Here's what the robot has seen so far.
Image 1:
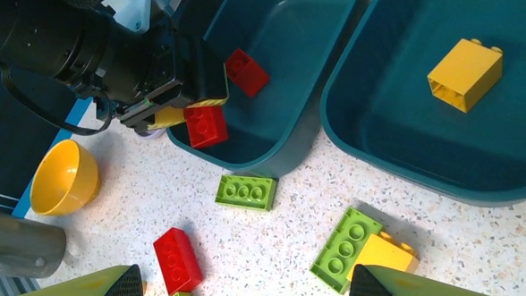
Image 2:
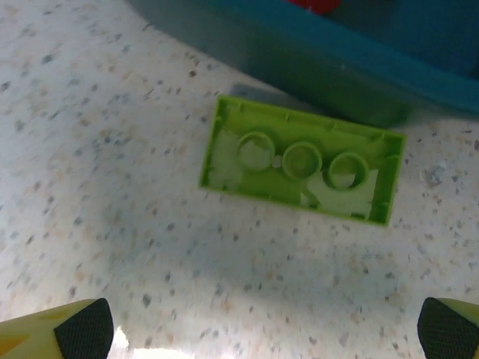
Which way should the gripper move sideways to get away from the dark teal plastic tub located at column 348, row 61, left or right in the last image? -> Left.
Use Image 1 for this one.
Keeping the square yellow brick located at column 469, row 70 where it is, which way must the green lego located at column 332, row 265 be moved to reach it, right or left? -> Right.
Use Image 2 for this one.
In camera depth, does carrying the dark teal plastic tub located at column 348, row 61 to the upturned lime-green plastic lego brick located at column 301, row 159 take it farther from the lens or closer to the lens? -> Farther.
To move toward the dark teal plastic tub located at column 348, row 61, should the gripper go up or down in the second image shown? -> Up.
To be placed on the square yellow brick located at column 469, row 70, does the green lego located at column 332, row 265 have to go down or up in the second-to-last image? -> Up.
